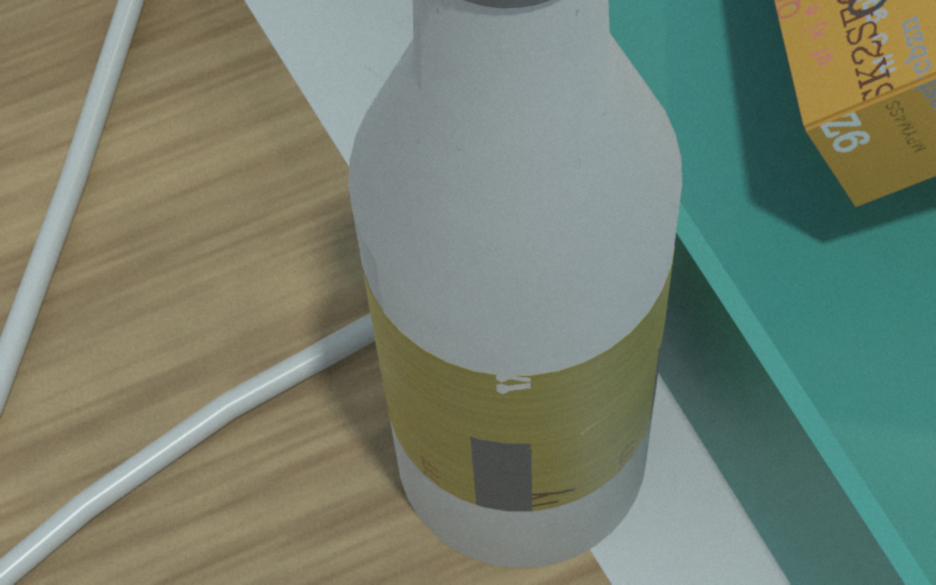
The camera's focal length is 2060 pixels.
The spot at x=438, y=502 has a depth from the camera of 46.0 cm.
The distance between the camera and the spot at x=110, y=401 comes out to 50.4 cm.
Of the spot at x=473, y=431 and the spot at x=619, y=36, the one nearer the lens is the spot at x=473, y=431.
